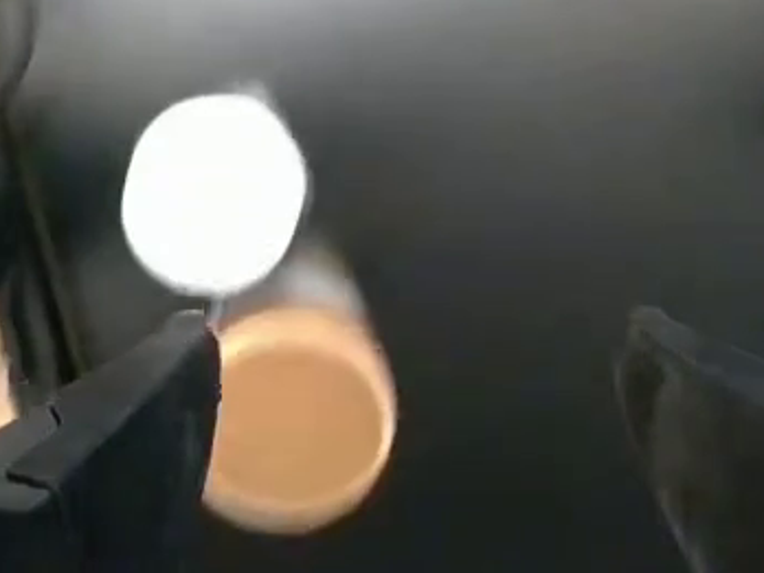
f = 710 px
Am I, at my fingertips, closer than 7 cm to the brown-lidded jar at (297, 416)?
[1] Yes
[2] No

2

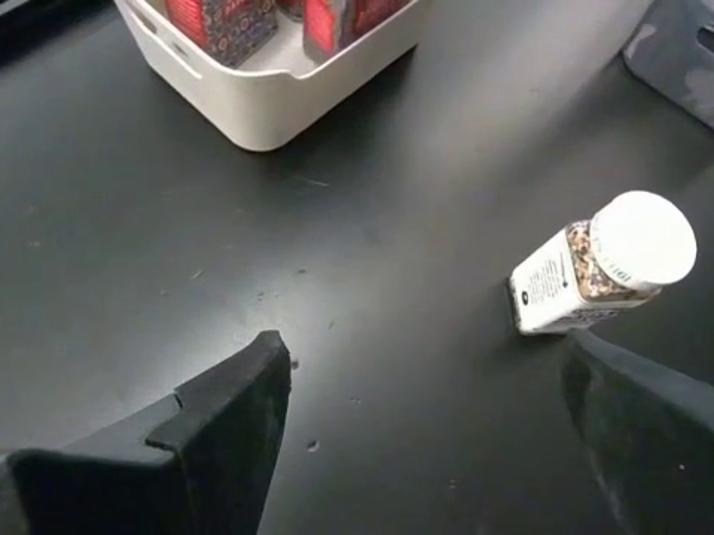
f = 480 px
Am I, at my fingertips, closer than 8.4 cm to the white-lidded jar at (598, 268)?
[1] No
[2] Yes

1

